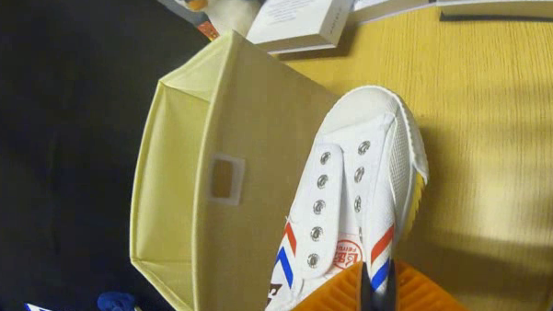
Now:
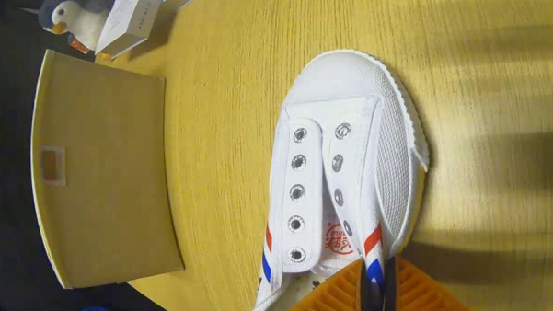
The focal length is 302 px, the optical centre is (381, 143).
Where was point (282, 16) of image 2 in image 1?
[524, 68]
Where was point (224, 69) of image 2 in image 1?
[450, 104]
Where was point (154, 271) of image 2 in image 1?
hidden
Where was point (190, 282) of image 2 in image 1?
out of view
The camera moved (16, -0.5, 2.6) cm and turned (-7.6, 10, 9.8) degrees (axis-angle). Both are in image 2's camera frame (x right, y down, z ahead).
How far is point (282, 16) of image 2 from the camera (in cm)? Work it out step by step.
Same point in image 1: (524, 68)
Lens distortion: too large to triangulate
Estimated depth: about 23.7 cm
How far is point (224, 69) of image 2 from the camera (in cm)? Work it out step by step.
Same point in image 1: (450, 104)
Lens distortion: too large to triangulate
Estimated depth: about 26.0 cm
